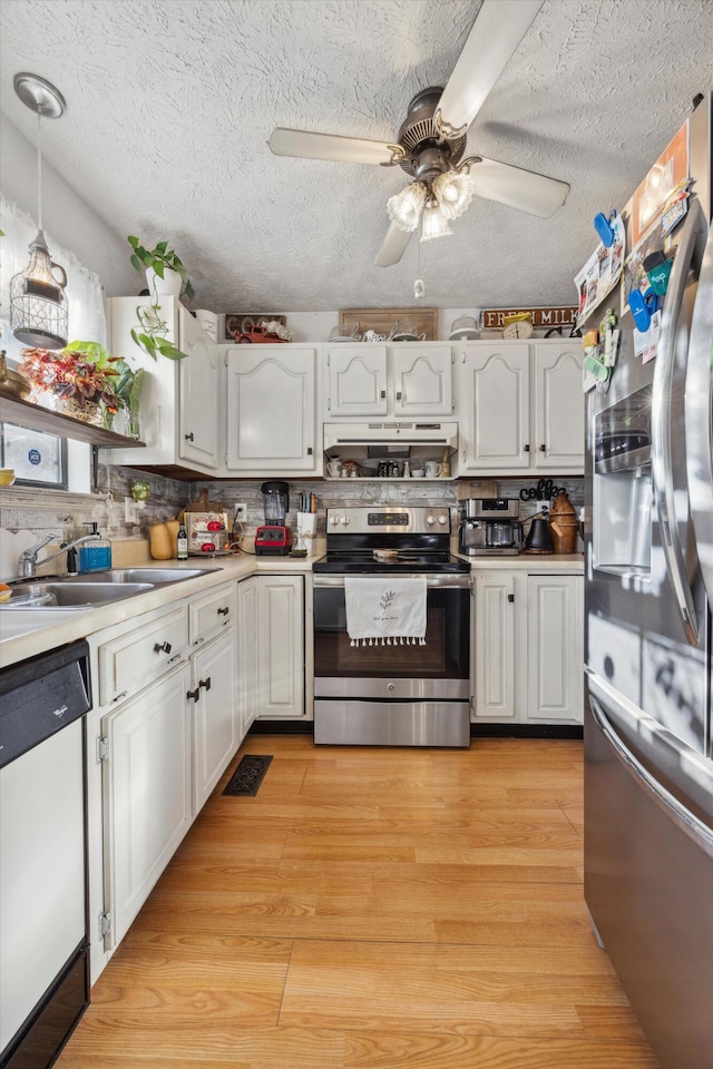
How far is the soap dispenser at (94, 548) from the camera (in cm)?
192.1
